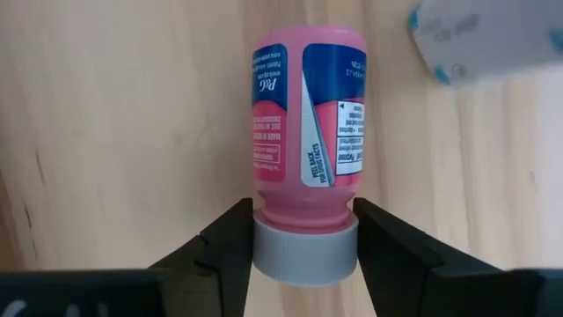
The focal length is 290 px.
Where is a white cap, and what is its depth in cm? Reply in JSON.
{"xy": [305, 260], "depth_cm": 8.7}
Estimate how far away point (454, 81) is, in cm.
11.3
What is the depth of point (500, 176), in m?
0.131
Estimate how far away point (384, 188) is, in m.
0.130
